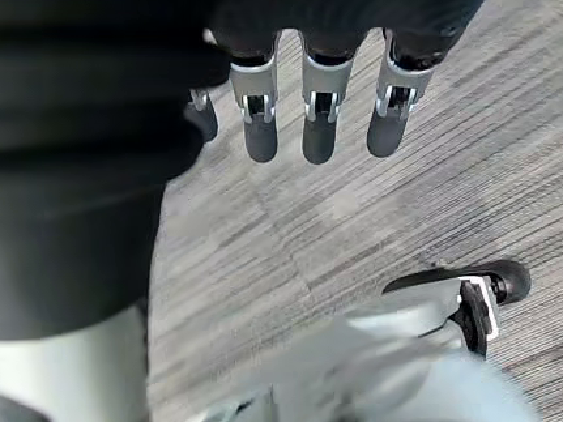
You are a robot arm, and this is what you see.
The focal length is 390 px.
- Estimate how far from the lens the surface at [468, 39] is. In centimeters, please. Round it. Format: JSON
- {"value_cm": 59}
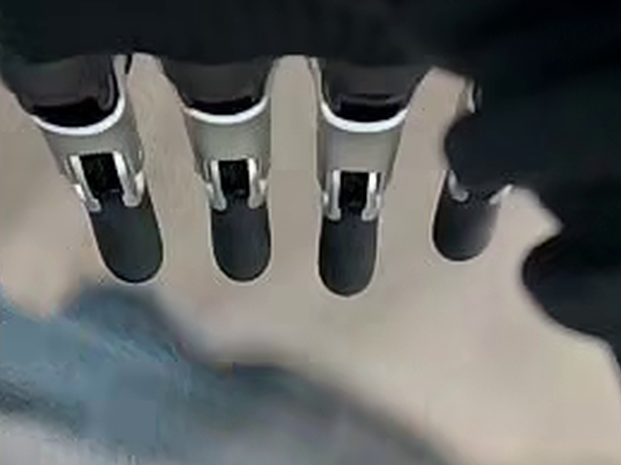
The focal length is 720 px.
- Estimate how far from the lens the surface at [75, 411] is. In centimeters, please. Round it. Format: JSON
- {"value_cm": 54}
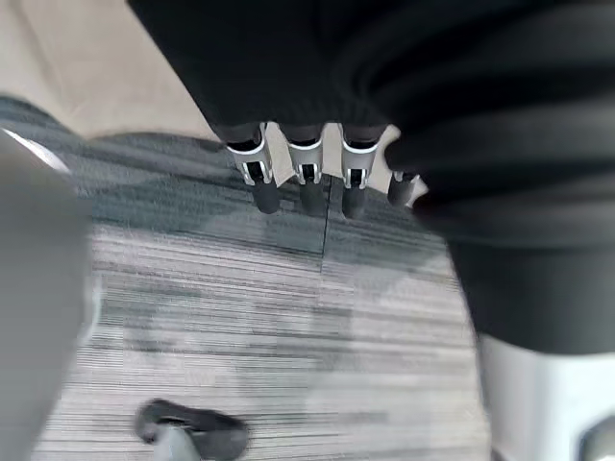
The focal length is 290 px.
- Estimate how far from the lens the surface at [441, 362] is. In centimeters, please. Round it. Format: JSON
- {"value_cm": 73}
